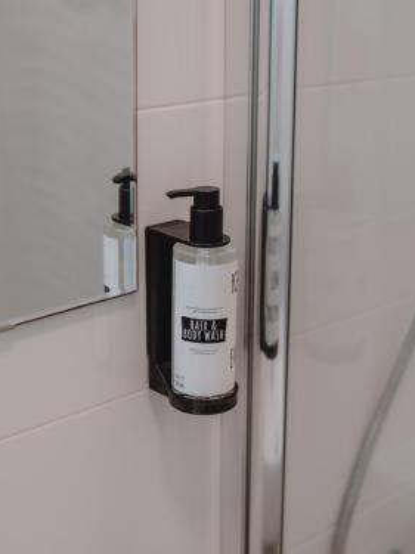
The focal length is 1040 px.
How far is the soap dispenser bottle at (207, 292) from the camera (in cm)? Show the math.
Edges: (201, 185), (205, 399)
Actual span ~ 20.8 cm
Span in the image = sqrt((205 - 201)**2 + (399 - 185)**2) = 214 px
Depth = focal length * actual span / span in the image = 1040 * 20.8 / 214 = 101.1 cm
